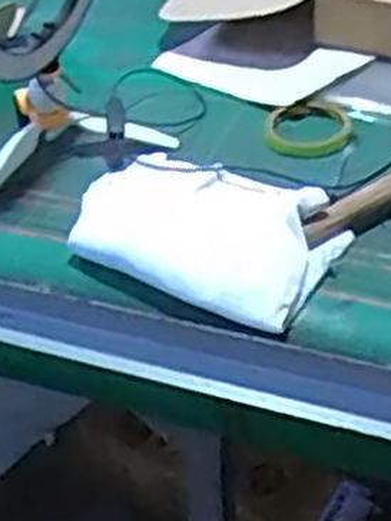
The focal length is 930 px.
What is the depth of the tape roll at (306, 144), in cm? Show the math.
Opposite edges: (264, 129), (354, 129)
Real size: about 9.3 cm
Apparent size = 354 - 264 = 90 px
Distance from the camera = focal length * real size / apparent size = 930 * 9.3 / 90 = 96.1 cm
